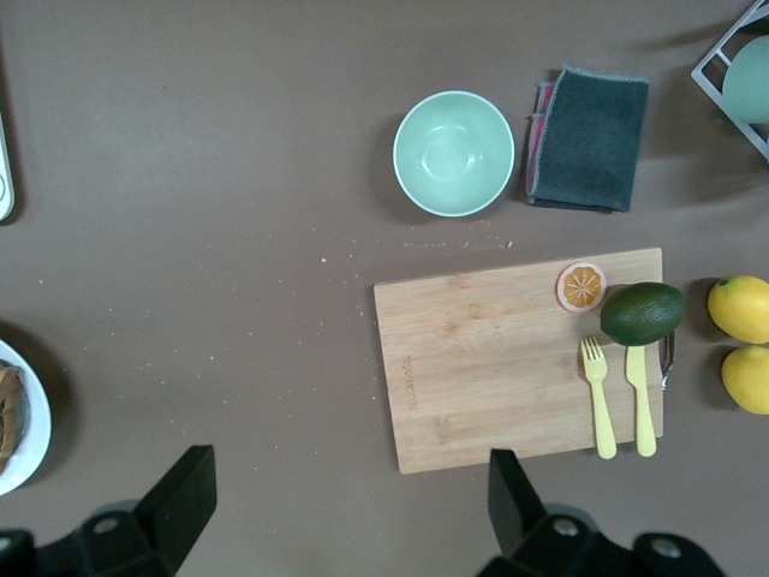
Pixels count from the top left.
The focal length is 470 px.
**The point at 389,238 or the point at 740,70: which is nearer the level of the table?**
point at 389,238

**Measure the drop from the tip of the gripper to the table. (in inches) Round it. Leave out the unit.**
15

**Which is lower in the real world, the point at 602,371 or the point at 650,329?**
point at 602,371

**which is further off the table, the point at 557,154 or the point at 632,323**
point at 632,323

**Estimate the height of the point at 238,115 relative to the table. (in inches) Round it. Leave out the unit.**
0

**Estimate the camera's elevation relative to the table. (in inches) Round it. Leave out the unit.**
21

